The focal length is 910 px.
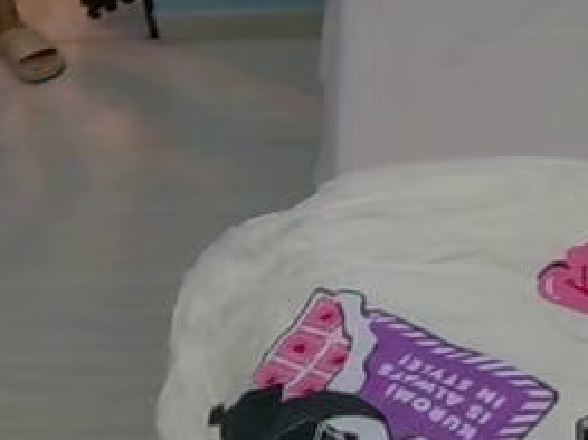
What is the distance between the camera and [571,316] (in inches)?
21.82

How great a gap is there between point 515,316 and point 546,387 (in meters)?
0.065

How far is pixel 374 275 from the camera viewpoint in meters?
0.614

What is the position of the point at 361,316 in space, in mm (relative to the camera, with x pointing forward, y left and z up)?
(584, -44, -62)

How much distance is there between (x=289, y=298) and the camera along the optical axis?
0.628 m

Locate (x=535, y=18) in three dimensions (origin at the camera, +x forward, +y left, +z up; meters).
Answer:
(0.992, -0.262, 0.216)

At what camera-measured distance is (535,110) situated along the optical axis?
2.769 feet

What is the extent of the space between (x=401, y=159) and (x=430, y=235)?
0.174 meters

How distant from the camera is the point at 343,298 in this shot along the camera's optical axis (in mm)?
601

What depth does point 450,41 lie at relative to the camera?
970mm

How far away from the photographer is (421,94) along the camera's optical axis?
0.891 meters

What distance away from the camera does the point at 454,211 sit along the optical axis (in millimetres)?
652

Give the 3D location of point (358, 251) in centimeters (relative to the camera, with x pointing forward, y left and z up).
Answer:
(63.8, -4.6, -2.2)

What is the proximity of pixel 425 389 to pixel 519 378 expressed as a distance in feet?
0.179

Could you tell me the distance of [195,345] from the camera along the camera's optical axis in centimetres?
67.5
